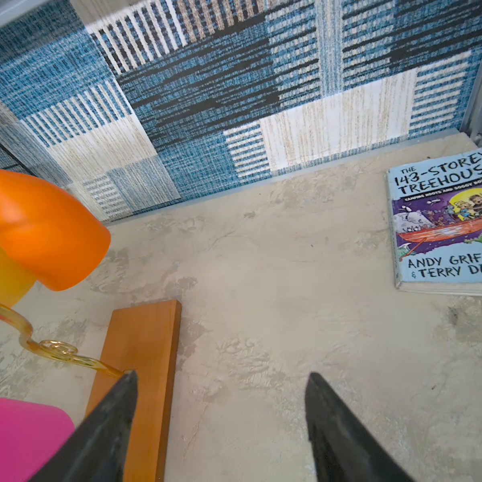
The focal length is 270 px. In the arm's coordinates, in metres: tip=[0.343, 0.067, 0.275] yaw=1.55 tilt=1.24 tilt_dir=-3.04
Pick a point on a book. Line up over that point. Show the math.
Book: at (464, 225)
Going straight down, the gripper lands at: (309, 470)
Offset right in the picture ≈ 0.236 m
Offset up in the picture ≈ 0.212 m
Picture right, in the arm's axes = (cos(yaw), sin(yaw)) = (cos(1.55), sin(1.55)) = (0.021, 1.000)
Picture up, in the arm's axes = (-sin(yaw), cos(yaw)) = (-1.000, 0.021)
Move = offset right × picture right + offset up × picture up = 0.236 × (0.021, 1.000) + 0.212 × (-1.000, 0.021) = (-0.207, 0.240) m
New position = tip + move = (0.343, 0.067) + (-0.207, 0.240) = (0.136, 0.307) m
Distance to move = √((-0.207)² + 0.240²) = 0.317 m
Lined up already (within 0.02 m)? 0.317 ≥ 0.02, so no
